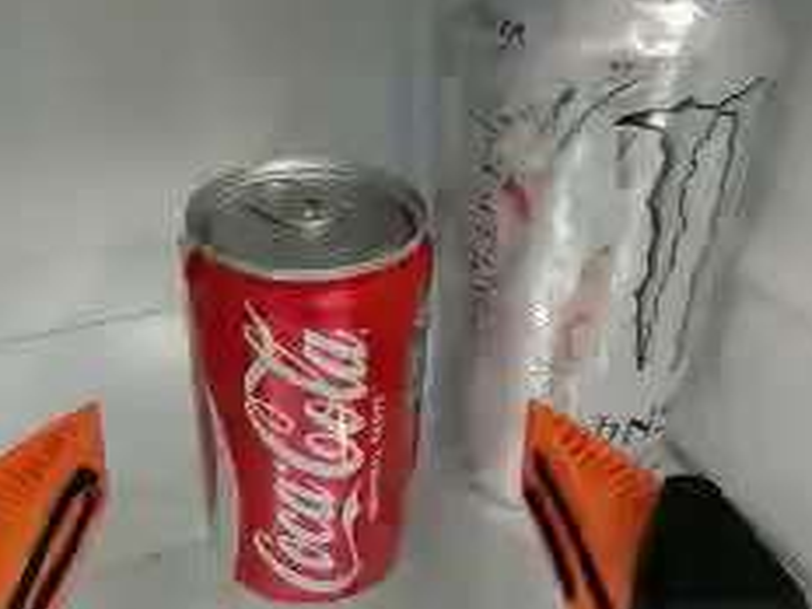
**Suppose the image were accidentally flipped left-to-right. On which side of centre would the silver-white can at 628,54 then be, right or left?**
left

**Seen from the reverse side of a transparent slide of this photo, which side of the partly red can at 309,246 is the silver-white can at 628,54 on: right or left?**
left

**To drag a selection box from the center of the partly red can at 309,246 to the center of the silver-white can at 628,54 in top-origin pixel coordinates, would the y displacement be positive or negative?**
negative

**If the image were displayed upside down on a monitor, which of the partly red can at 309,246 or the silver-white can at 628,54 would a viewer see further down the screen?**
the silver-white can

